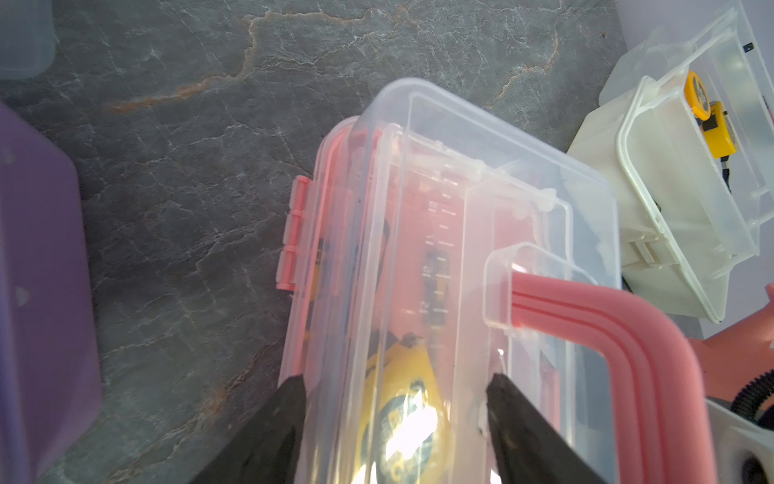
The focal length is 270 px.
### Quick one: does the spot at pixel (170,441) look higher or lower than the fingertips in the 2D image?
The spot at pixel (170,441) is lower in the 2D image.

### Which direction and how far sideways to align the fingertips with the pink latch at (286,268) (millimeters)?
Should be 64 mm to the left.

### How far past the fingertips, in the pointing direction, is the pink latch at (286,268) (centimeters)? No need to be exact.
I'd say 8 cm.

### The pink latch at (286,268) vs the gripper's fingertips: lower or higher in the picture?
The pink latch at (286,268) is higher in the picture.

